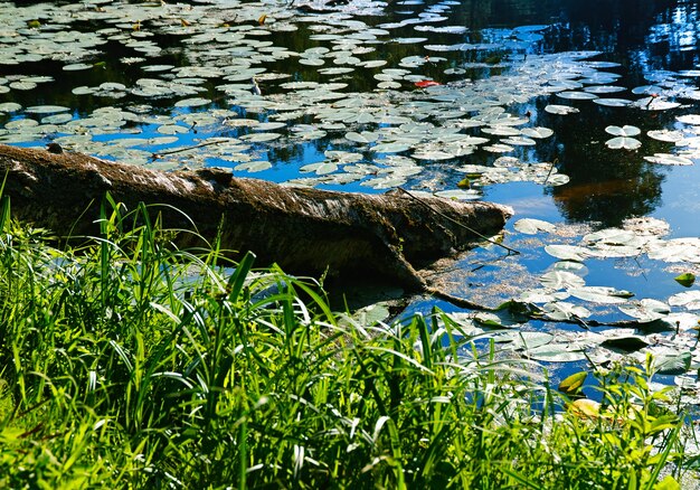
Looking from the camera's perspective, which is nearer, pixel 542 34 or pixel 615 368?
pixel 615 368

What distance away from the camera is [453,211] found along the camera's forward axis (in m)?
7.74

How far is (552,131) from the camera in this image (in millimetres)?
10367

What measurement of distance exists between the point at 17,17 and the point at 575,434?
15.7m

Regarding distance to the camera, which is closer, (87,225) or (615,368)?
(615,368)

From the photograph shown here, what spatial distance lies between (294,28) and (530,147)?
7.40 meters

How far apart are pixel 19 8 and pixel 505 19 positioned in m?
5.76

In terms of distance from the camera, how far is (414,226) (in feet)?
24.5

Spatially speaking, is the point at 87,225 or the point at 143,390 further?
the point at 87,225

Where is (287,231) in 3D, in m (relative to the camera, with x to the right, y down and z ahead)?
(-0.25, -0.06, 6.64)

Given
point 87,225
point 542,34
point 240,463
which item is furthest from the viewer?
point 542,34

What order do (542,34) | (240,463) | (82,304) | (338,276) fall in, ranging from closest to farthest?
(240,463), (82,304), (338,276), (542,34)

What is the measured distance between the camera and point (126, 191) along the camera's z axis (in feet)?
19.5

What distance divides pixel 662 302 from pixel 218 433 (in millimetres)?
3575

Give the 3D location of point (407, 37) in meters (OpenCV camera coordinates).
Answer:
(0.57, -2.06, 16.20)

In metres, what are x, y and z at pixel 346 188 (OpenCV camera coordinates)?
(-0.02, -0.29, 8.52)

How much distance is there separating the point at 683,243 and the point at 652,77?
557 cm

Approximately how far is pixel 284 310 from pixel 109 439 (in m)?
0.46

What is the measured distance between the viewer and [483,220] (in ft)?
25.8

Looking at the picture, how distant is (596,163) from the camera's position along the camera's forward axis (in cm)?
946

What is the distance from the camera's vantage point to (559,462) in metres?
3.14

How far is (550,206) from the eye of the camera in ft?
27.6

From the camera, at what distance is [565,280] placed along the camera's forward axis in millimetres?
6684
